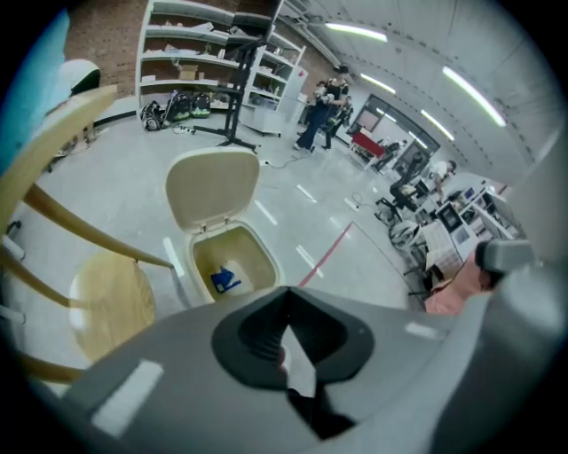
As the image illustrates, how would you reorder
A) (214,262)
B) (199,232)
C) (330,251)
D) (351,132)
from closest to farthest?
(199,232) → (214,262) → (330,251) → (351,132)

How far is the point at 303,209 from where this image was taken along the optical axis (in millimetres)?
1190

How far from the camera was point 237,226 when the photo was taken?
394mm

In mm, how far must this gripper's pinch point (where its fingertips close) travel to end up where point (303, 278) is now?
755

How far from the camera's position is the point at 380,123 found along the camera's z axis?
420.8 centimetres

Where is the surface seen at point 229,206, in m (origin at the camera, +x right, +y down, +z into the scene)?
(-0.143, -0.036, 0.327)

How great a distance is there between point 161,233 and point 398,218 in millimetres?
3066

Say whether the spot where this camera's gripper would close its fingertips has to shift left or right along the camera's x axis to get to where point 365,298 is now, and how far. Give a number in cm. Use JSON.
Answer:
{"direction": "right", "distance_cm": 60.7}

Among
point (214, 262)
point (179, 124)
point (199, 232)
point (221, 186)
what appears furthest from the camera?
point (179, 124)

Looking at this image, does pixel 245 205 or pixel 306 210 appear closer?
pixel 245 205

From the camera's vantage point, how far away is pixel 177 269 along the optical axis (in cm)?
54.9

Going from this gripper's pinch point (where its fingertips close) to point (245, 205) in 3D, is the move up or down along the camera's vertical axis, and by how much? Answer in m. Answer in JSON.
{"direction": "up", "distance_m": 0.094}

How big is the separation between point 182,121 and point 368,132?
4.263 meters

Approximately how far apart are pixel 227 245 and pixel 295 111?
440.5cm

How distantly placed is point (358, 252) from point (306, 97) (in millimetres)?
4625

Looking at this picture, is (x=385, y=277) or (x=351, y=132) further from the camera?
(x=351, y=132)

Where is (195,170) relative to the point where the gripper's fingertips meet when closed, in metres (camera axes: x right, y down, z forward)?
(-0.148, -0.131, 0.069)

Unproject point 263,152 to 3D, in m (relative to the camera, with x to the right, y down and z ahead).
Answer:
(-0.283, -0.867, 1.583)

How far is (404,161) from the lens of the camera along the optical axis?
4.172 meters

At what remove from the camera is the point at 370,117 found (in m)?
4.322

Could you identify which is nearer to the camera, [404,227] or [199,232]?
[199,232]

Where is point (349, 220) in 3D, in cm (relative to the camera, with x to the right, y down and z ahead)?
(70.0, 0.3, 138.6)

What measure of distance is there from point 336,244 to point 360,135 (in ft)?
11.271

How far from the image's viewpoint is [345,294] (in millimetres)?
820

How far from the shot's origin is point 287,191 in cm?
126.3

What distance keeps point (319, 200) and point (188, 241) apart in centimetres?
126.0

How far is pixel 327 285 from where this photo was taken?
81.6 centimetres
